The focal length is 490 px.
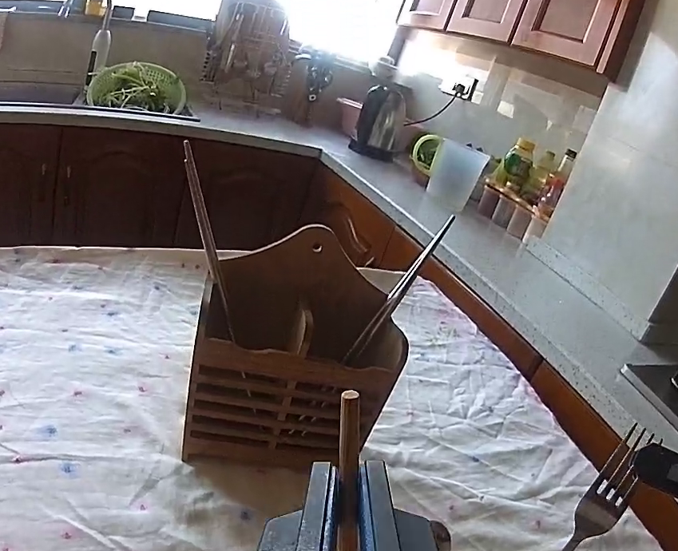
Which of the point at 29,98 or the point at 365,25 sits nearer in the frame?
the point at 29,98

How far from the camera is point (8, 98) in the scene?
1210mm

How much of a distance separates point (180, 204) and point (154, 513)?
1.109 meters

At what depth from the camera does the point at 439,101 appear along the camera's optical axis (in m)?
1.823

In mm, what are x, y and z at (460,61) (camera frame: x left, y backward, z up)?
(-456, -1736, 834)

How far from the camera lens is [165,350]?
0.466 metres

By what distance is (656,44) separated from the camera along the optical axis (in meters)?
0.817

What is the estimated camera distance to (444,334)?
67.8 centimetres

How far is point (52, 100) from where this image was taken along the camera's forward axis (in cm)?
126.1

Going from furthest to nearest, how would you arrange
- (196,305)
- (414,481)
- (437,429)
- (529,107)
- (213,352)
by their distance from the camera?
(529,107), (196,305), (437,429), (414,481), (213,352)

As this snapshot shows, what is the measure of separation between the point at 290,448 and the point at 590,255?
0.854 metres

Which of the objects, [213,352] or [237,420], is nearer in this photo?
[213,352]

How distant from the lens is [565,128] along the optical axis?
1.297 m

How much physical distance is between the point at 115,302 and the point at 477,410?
1.403 feet

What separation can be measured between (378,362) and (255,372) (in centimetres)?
9.7

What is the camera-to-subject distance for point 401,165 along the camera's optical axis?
157.2 cm

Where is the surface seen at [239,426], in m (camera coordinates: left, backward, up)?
(0.074, -0.349, -0.111)

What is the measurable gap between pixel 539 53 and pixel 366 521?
123.9 cm

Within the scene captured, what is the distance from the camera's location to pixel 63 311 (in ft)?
1.517

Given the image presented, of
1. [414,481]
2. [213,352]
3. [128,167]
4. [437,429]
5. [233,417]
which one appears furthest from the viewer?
[128,167]

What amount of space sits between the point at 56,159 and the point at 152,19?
2.565 ft

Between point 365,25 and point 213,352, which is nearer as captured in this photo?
point 213,352

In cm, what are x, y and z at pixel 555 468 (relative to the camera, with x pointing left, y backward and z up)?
(-24.3, -48.0, -20.7)
